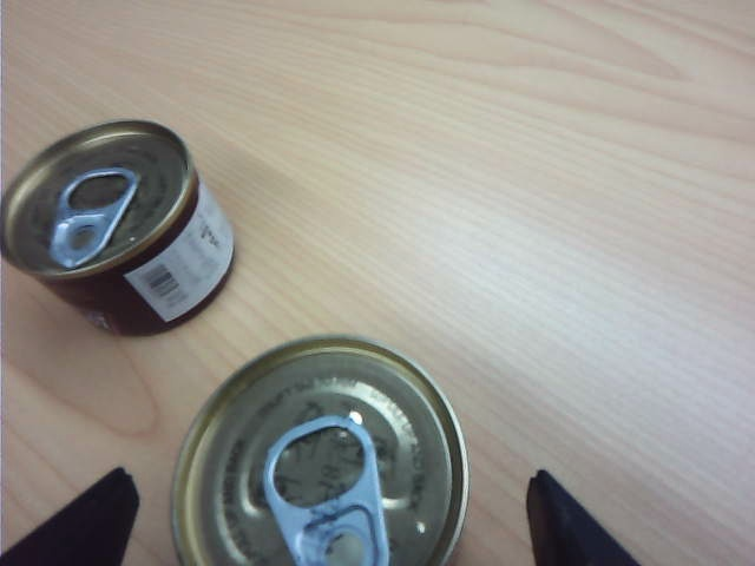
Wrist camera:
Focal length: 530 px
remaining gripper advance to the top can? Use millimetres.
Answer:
77 mm
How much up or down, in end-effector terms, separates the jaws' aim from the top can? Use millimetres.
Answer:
25 mm up
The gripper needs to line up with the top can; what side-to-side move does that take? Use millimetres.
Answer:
70 mm to the left
